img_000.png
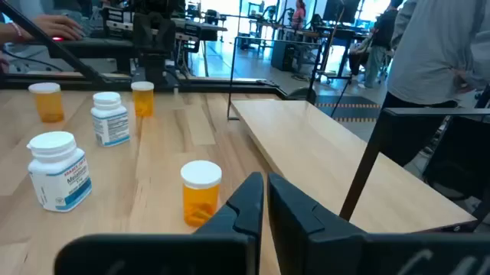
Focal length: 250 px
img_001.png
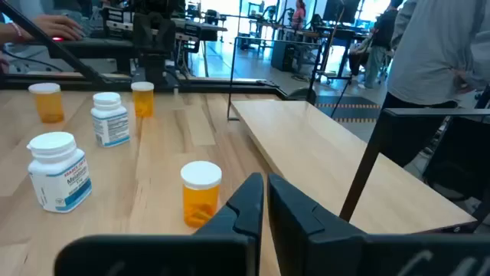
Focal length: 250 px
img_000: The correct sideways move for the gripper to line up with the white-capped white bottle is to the left.
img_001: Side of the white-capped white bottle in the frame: left.
